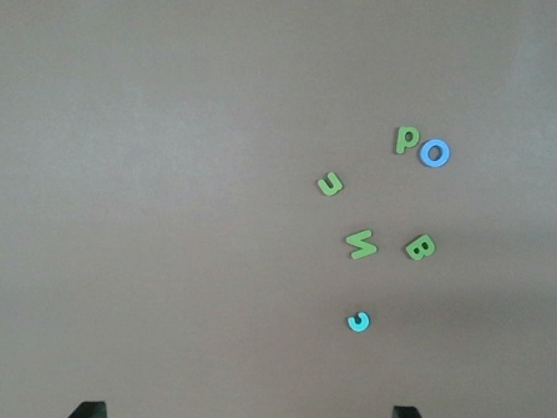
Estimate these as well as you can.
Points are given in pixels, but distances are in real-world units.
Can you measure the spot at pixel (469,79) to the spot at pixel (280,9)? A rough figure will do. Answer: I'd say 24 centimeters.
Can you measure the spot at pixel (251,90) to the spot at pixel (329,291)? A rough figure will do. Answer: I'd say 26 centimeters.
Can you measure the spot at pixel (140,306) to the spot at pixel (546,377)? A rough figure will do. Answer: I'd say 53 centimeters.
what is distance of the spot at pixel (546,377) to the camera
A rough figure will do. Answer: Roughly 59 centimeters.
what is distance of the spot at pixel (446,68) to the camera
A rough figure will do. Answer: 58 centimeters or so.
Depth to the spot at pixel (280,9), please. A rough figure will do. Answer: Close to 59 centimeters.
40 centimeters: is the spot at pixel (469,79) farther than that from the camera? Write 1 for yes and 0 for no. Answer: 1
